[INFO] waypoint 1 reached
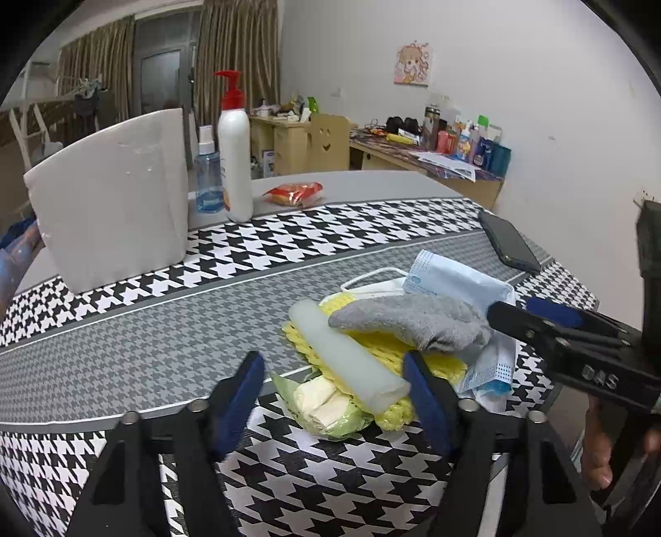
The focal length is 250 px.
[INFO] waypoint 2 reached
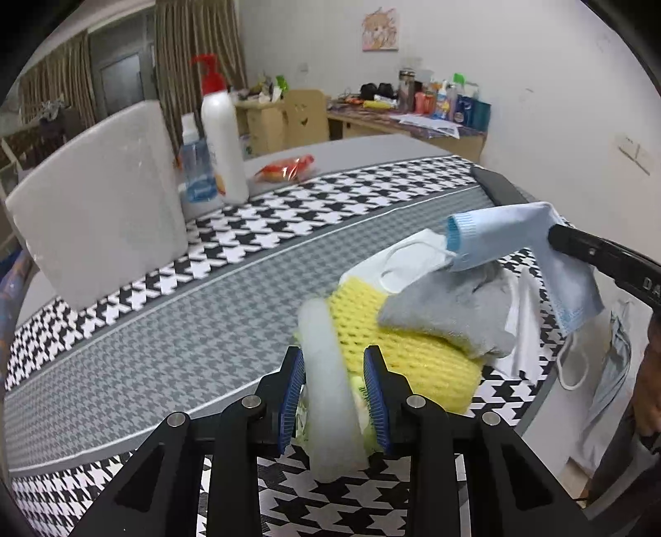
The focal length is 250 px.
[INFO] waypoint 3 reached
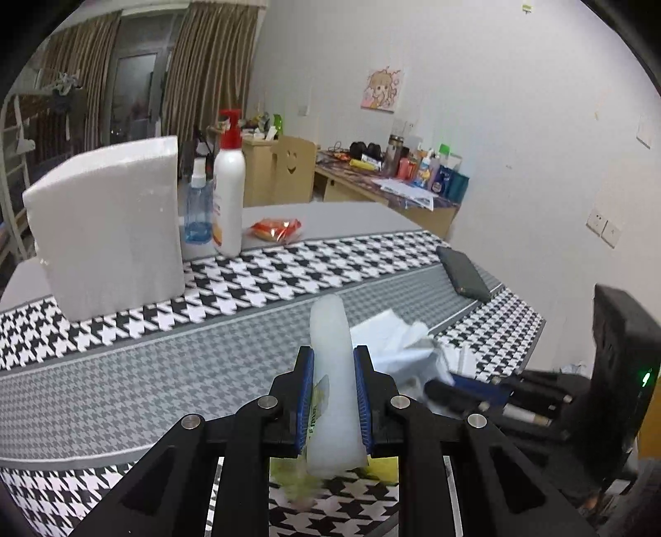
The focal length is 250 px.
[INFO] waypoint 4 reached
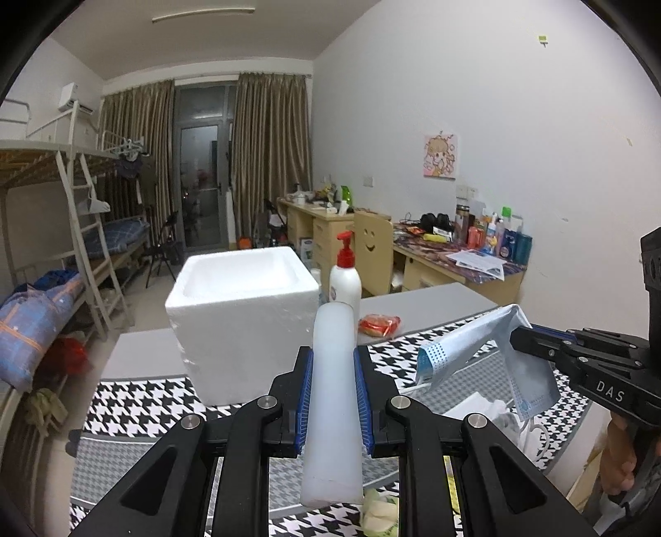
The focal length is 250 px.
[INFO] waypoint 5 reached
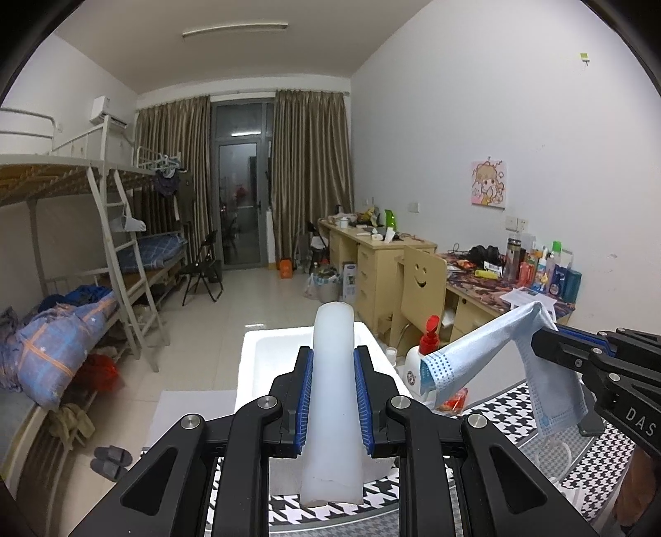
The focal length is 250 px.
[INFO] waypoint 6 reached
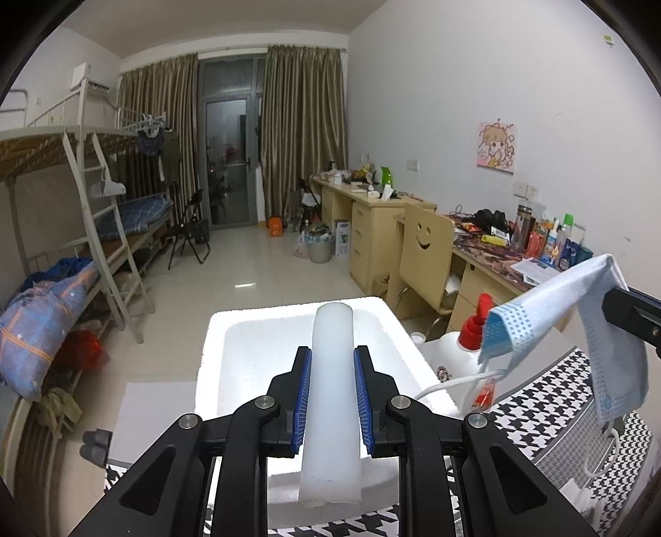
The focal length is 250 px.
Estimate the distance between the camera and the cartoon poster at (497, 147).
108.3 centimeters
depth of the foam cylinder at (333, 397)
9.4 centimeters
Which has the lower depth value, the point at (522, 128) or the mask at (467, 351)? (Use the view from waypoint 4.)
the mask at (467, 351)
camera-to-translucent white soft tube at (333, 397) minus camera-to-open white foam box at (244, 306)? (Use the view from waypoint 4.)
-15.8 centimeters
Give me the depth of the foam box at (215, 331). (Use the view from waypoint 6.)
20.6 centimeters
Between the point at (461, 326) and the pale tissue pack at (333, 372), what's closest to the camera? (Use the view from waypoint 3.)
the pale tissue pack at (333, 372)
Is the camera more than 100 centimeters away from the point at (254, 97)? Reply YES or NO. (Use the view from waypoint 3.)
YES
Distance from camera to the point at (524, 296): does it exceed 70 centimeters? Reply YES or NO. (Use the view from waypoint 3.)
YES
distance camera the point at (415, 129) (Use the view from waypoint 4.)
153.0 centimeters
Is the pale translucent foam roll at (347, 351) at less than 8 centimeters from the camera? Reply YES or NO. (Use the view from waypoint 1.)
NO
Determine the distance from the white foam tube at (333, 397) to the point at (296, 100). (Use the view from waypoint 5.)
399.4 centimeters
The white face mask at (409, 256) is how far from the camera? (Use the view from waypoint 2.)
20.8 centimeters
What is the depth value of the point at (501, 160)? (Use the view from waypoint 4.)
100.4 centimeters
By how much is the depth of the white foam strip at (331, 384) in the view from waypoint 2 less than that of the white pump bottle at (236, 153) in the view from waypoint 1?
13.8 centimeters
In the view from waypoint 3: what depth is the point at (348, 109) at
146.0 centimeters
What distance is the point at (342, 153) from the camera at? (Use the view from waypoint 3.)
127.4 centimeters
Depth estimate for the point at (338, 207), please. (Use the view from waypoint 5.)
341.1 centimeters
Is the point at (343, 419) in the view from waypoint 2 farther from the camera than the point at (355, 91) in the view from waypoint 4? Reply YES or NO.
NO
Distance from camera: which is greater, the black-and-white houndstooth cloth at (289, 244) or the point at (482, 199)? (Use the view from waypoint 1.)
the point at (482, 199)
